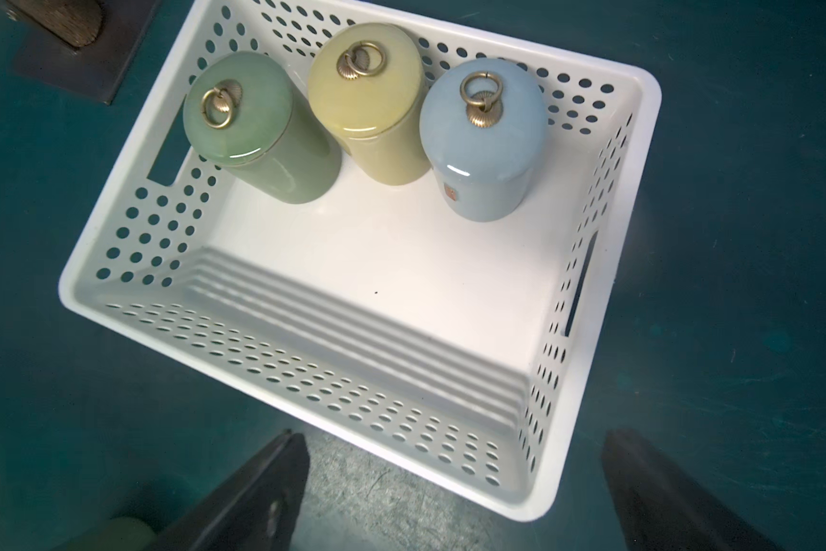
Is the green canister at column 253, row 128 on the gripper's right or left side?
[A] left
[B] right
A
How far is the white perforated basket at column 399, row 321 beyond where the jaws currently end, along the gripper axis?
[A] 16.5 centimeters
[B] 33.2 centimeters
A
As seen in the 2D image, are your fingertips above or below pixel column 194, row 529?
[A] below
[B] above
B
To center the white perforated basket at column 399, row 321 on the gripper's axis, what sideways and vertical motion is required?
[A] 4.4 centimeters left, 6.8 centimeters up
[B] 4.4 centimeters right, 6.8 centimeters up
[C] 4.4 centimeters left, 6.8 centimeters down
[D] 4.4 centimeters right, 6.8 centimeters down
C
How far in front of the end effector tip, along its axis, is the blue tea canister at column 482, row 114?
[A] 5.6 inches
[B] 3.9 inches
A
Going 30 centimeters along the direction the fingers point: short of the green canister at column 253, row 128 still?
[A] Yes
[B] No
B
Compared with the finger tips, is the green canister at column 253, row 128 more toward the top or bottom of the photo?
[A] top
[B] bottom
A
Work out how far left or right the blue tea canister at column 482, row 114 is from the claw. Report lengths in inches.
0.7 inches right.
